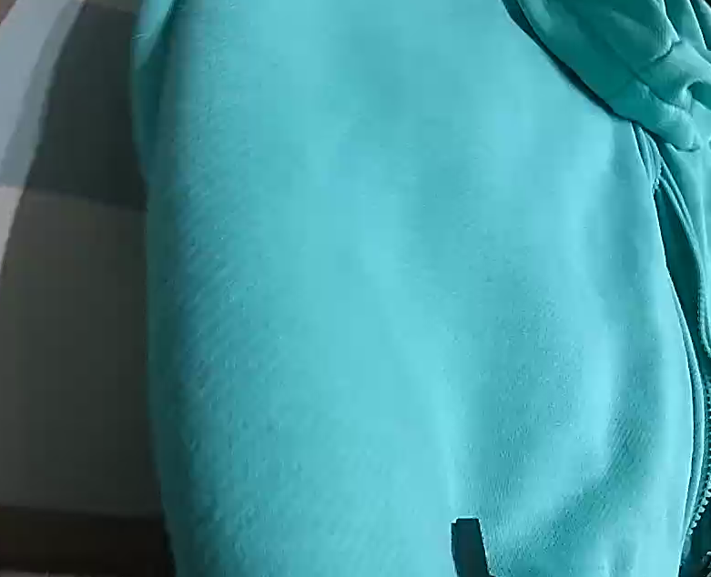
**Question:** What's the camera's distance to the teal zip hoodie at x=423, y=232?
A. 14.6 cm
B. 26.0 cm
**Answer:** A. 14.6 cm

**Question:** Camera distance of the point at x=106, y=162?
A. 12.1 cm
B. 2.6 cm
C. 1.2 cm
D. 5.6 cm
**Answer:** A. 12.1 cm

**Question:** What's the camera's distance to the point at x=675, y=344?
A. 8.8 cm
B. 19.2 cm
C. 4.0 cm
**Answer:** B. 19.2 cm

